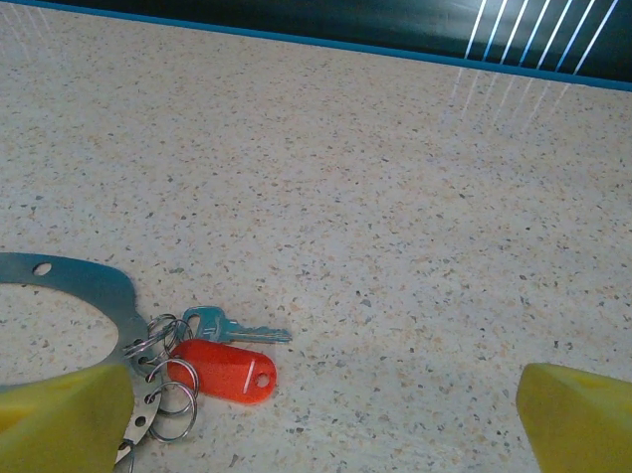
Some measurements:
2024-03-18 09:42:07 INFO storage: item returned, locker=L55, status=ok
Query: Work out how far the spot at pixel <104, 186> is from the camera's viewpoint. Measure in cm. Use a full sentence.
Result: The camera is separated from the spot at pixel <104, 186> by 24.7 cm.
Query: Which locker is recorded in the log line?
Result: L55
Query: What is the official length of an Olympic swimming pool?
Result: 50 metres
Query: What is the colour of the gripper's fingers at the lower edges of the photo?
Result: Yellow
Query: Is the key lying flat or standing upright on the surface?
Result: The key is lying flat on the surface.
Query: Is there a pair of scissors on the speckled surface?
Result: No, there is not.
